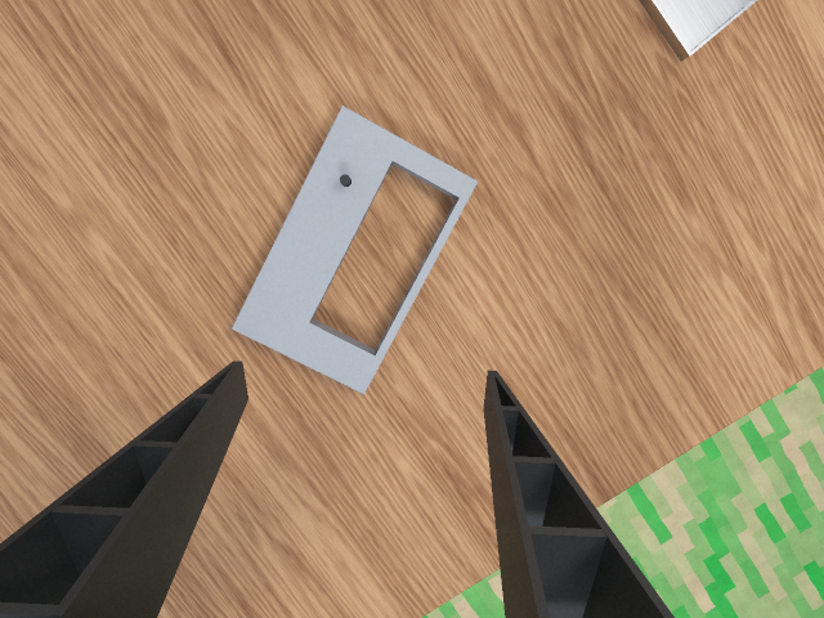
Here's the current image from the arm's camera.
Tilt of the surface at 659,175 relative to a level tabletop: 0 deg
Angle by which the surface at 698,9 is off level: 0 deg
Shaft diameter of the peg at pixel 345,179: 0.6cm
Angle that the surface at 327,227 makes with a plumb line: 90 deg
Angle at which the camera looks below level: 81 deg
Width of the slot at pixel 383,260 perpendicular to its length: 4.5cm
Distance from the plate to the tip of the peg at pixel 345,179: 1.0cm
